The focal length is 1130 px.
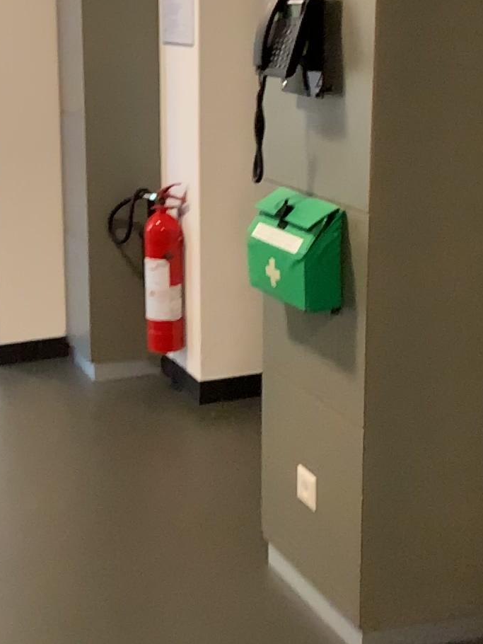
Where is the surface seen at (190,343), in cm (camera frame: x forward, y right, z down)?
(439, -20, 8)

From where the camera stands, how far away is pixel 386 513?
2.70 m

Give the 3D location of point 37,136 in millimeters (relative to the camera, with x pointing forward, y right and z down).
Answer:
(4448, -822, -745)

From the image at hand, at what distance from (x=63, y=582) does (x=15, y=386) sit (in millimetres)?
1629

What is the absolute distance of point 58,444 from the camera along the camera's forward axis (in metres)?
4.06

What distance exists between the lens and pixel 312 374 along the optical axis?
2.78 meters

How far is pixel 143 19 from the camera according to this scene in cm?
424

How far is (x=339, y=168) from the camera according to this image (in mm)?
2605

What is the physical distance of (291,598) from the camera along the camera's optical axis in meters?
3.03

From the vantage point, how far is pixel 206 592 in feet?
10.2

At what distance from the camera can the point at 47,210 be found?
451 centimetres

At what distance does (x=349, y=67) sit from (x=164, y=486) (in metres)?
1.74

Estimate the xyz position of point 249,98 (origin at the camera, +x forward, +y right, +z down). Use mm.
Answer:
(3929, 28, -782)

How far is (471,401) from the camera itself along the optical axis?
107 inches
